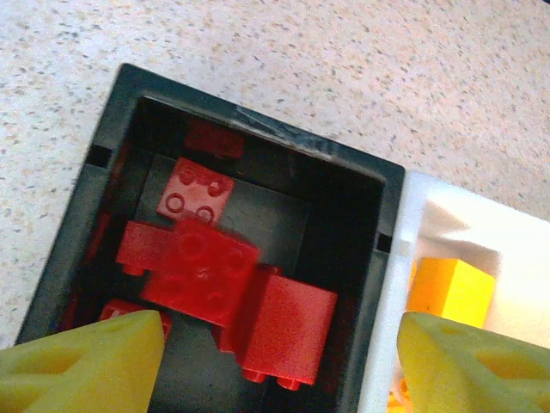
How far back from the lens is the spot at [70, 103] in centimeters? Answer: 18.2
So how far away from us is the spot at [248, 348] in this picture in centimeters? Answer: 13.1
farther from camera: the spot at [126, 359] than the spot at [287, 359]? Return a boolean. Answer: false
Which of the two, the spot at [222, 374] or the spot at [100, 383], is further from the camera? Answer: spot at [222, 374]
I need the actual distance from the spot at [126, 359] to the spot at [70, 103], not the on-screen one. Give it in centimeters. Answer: 16.2
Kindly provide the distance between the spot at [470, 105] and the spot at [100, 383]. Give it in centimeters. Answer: 29.6
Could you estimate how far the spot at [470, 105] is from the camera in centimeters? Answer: 26.2
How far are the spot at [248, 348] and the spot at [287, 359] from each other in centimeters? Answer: 1.7
